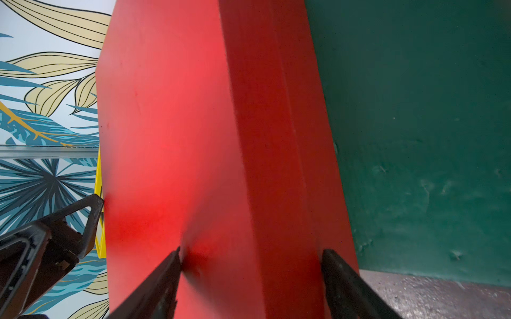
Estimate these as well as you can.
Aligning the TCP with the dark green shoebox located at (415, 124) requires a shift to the right.
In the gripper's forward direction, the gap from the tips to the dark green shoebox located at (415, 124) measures 57 millimetres.
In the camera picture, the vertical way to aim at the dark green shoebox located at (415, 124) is up.
